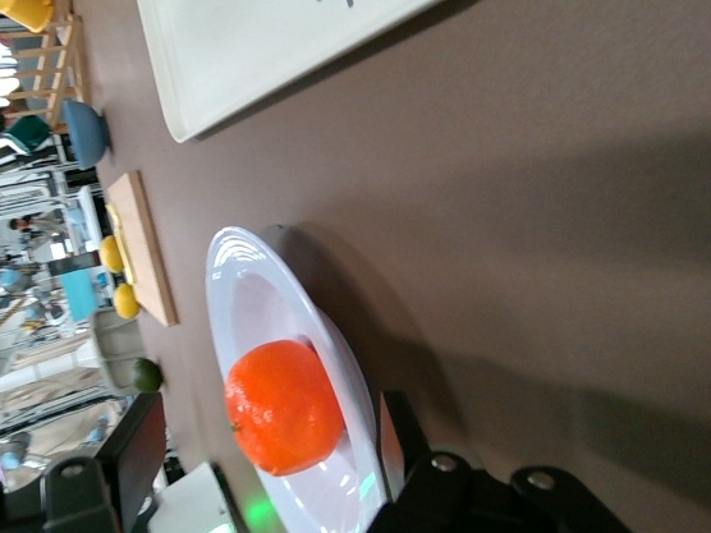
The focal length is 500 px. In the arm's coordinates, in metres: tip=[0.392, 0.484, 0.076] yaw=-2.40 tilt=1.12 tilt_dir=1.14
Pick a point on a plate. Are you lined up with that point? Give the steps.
Plate: pixel (260, 306)
Going straight down, the gripper lands at: (445, 336)
Error right in the image ~ -0.146 m
Error up in the image ~ -0.070 m (measured parallel to the ground, though from here the point appears above the landing spot)
Image right, in the arm's axes = (cos(yaw), sin(yaw)) = (cos(-2.40), sin(-2.40)) = (-0.737, -0.675)
Image up, in the arm's axes = (-sin(yaw), cos(yaw)) = (0.675, -0.737)
Move = error right * image right + error up * image up = -0.146 * (-0.737, -0.675) + (-0.070) * (0.675, -0.737) = (0.060, 0.150) m
New position = tip + move = (0.392, 0.484) + (0.060, 0.150) = (0.452, 0.634) m
Length of the move = sqrt(0.060**2 + 0.150**2) = 0.162 m
Lined up (within 0.02 m)? 0.162 >= 0.02, so no
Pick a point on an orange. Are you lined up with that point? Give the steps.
Orange: pixel (285, 418)
Going straight down, the gripper lands at: (445, 336)
Error right in the image ~ -0.059 m
Error up in the image ~ -0.079 m
Image right, in the arm's axes = (cos(yaw), sin(yaw)) = (cos(-2.40), sin(-2.40)) = (-0.737, -0.675)
Image up, in the arm's axes = (-sin(yaw), cos(yaw)) = (0.675, -0.737)
Move = error right * image right + error up * image up = -0.059 * (-0.737, -0.675) + (-0.079) * (0.675, -0.737) = (-0.010, 0.098) m
New position = tip + move = (0.392, 0.484) + (-0.010, 0.098) = (0.382, 0.582) m
Length of the move = sqrt((-0.010)**2 + 0.098**2) = 0.099 m
Lined up (within 0.02 m)? 0.099 >= 0.02, so no
